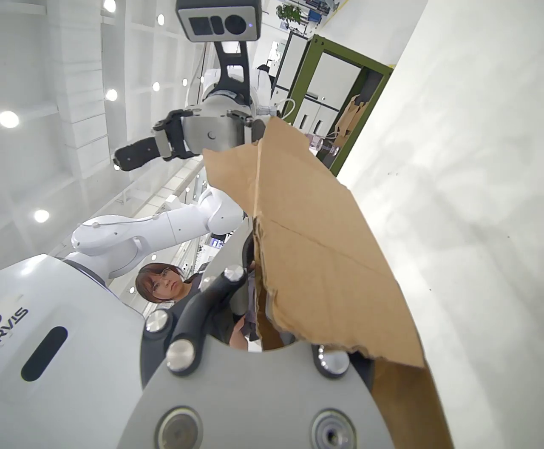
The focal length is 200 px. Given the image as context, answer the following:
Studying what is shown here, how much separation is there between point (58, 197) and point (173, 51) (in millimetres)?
4472

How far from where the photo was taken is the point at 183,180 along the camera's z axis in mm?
6113

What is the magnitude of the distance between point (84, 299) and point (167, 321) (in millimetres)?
345

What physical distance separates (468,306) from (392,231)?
5.80 inches

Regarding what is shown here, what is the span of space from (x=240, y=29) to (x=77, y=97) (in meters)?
5.181

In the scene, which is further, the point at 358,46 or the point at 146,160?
the point at 358,46

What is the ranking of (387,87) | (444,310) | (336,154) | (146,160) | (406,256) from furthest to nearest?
(336,154) > (387,87) > (406,256) > (444,310) > (146,160)

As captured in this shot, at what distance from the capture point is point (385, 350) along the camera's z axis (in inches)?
2.54

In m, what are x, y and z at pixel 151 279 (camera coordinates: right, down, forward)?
(-0.500, 0.287, 0.868)

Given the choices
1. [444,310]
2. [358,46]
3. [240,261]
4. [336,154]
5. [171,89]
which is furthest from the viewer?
[171,89]

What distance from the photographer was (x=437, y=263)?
0.760 ft

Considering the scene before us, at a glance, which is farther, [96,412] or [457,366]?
[96,412]

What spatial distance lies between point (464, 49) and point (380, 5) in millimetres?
2463

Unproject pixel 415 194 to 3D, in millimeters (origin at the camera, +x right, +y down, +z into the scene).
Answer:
(224, -30, 289)

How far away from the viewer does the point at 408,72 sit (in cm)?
36.0

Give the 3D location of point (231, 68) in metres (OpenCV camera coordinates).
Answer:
(-0.039, -0.171, 0.229)

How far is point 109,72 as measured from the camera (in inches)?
151.81

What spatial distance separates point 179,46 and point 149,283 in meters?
6.681

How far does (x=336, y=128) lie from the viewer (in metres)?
1.015

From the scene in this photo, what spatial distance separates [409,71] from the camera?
0.359m

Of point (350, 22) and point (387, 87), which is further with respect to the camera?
point (350, 22)

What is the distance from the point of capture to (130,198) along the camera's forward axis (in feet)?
17.244

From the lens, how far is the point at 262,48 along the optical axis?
5.127 meters
